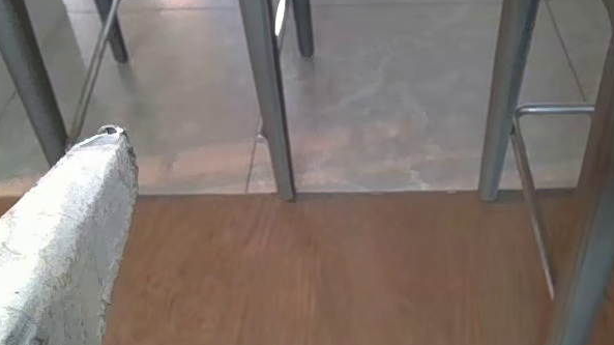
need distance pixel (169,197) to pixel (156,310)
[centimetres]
22.2 centimetres.
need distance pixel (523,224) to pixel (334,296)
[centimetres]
31.1 centimetres.
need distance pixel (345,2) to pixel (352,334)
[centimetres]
86.6 centimetres.
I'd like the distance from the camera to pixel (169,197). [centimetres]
109.7 centimetres.
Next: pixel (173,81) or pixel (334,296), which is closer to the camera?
Pixel (334,296).
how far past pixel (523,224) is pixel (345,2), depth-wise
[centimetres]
51.6 centimetres.
